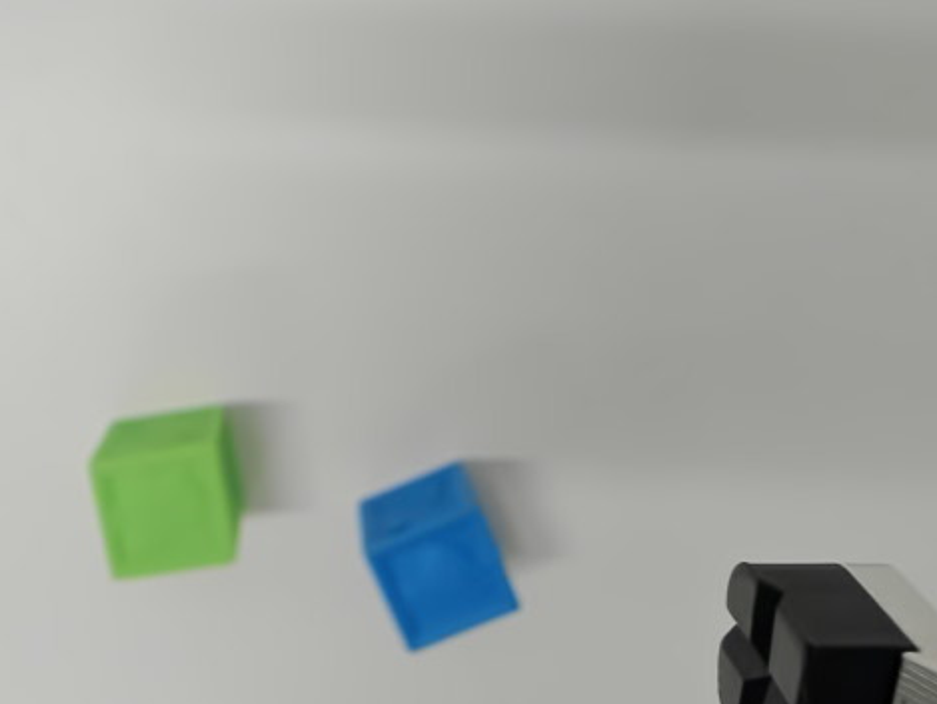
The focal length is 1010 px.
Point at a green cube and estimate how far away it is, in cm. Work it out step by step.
Location: (162, 473)
Opposite edges: (156, 417), (179, 569)
Size in pixels = sqrt((179 - 156)^2 + (569 - 417)^2) = 154 px
Actual size ≈ 6.9 cm
Distance = focal length * actual size / size in pixels = 1010 * 6.9 / 154 = 45.3 cm
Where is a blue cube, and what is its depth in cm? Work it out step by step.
Location: (434, 555)
Opposite edges: (405, 485), (463, 629)
Size in pixels = sqrt((463 - 405)^2 + (629 - 485)^2) = 155 px
Actual size ≈ 6.9 cm
Distance = focal length * actual size / size in pixels = 1010 * 6.9 / 155 = 45.0 cm
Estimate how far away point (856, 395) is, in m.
0.480
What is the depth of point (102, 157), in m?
0.444
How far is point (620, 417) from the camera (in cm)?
47.9
